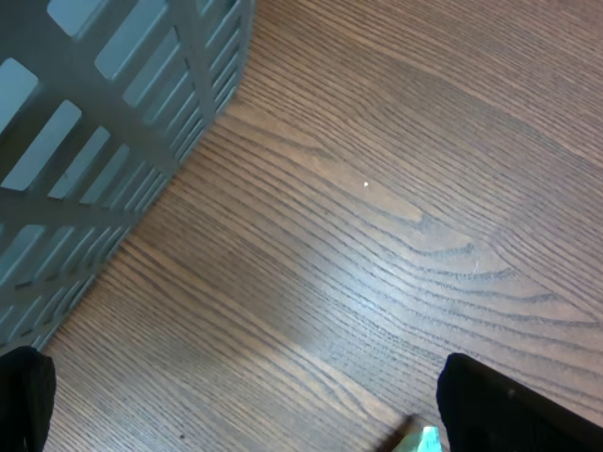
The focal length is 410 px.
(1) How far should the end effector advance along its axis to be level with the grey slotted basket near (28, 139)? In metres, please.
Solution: Roughly 0.038 m ahead of the tips.
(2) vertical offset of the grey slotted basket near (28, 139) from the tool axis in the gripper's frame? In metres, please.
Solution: Go 0.045 m up.
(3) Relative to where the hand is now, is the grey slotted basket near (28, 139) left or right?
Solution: Looks like left.
